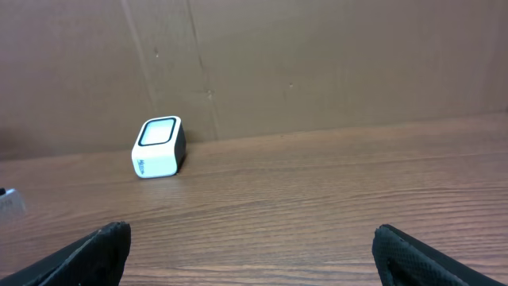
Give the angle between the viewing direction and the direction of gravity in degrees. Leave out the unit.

65

